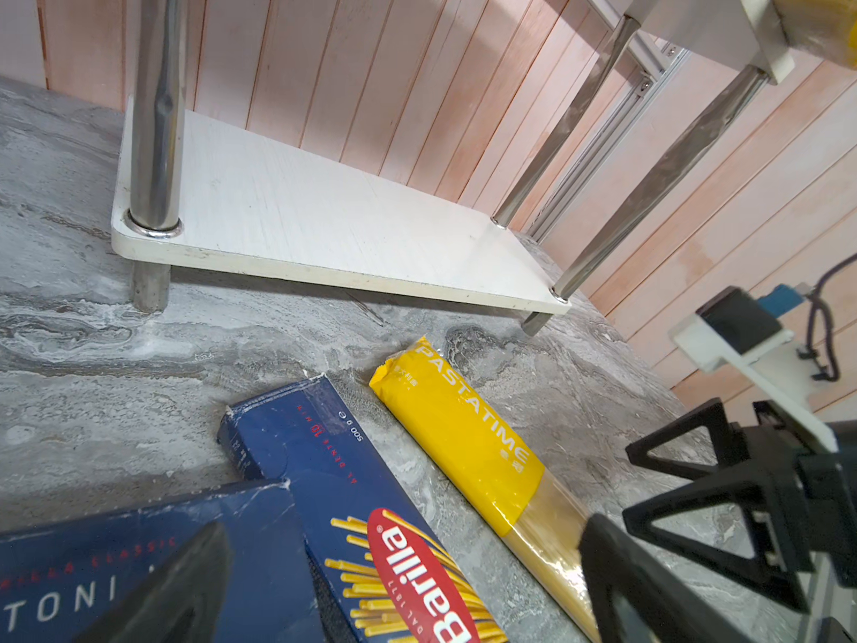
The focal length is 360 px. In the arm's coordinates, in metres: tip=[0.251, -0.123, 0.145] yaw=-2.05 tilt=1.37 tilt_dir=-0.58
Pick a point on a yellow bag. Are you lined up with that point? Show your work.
Yellow bag: pixel (495, 470)
Where the gripper would land if it went straight down: (320, 619)
Gap right in the image ≈ 0.131 m
Gap up in the image ≈ 0.110 m
Image right, in the arm's axes = (cos(yaw), sin(yaw)) = (cos(-2.05), sin(-2.05)) = (-0.461, -0.887)
Image up, in the arm's axes = (-sin(yaw), cos(yaw)) = (0.887, -0.461)
Move = gap right × image right + gap up × image up = 0.131 × (-0.461, -0.887) + 0.110 × (0.887, -0.461) = (0.037, -0.167) m
Goal = tip + move = (0.251, -0.123) + (0.037, -0.167) = (0.288, -0.290) m
Length of the move = √(0.037² + (-0.167)²) = 0.171 m
Lined up (within 0.02 m)? 0.171 ≥ 0.02, so no
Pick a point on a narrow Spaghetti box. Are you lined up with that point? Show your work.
Narrow Spaghetti box: pixel (291, 434)
Where the gripper would land if it went straight down: (320, 619)
Gap right in the image ≈ -0.024 m
Gap up in the image ≈ 0.087 m
Image right, in the arm's axes = (cos(yaw), sin(yaw)) = (cos(-2.05), sin(-2.05)) = (-0.461, -0.887)
Image up, in the arm's axes = (-sin(yaw), cos(yaw)) = (0.887, -0.461)
Move = gap right × image right + gap up × image up = -0.024 × (-0.461, -0.887) + 0.087 × (0.887, -0.461) = (0.088, -0.019) m
Goal = tip + move = (0.251, -0.123) + (0.088, -0.019) = (0.339, -0.142) m
Length of the move = √(0.088² + (-0.019)²) = 0.090 m
Lined up (within 0.02 m)? 0.090 ≥ 0.02, so no
